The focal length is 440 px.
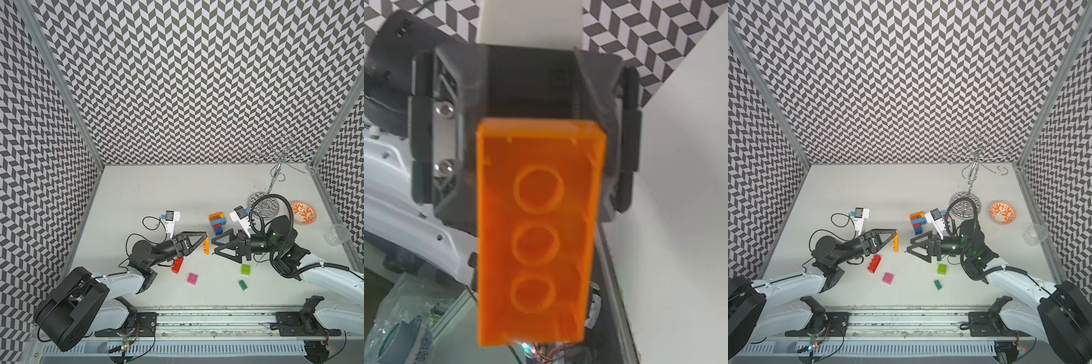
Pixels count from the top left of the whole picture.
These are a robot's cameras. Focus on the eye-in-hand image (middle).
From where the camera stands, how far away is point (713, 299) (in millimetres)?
347

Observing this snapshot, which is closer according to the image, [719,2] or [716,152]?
[716,152]

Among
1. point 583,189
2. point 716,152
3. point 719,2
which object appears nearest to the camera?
point 583,189

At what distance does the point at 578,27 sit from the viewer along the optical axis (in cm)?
17.6

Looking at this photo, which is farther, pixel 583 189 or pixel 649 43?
pixel 649 43

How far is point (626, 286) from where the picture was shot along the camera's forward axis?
433 mm

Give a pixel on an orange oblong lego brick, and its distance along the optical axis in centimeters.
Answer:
(534, 235), 11.8 centimeters

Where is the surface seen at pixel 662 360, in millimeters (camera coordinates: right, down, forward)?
(91, 130, 356)

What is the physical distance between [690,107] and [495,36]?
40.1 cm

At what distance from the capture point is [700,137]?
469 millimetres

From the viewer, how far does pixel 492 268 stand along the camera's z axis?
0.396 ft

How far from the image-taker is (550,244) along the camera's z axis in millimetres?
119

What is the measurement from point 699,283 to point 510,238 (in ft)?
0.941

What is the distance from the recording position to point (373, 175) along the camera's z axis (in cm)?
37.5

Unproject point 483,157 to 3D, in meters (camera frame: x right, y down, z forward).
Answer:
(-0.015, -0.006, 0.109)

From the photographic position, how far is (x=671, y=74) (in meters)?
0.608

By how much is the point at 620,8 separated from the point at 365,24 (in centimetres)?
36.4
